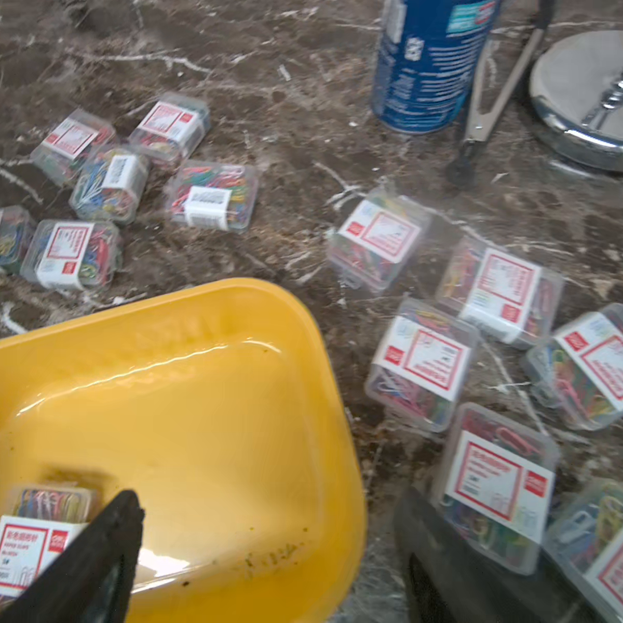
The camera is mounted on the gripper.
From the camera's point of view, which way should the gripper move to get away from the blue-labelled tin can @ (x=433, y=35), left or right? left
If air were blown at the yellow tray @ (x=174, y=394) from the photo's middle outward, which way would the yellow tray @ (x=174, y=394) be pushed, left or right? left
Would shoving the yellow tray @ (x=174, y=394) rightward bring it closer to the middle of the picture? yes
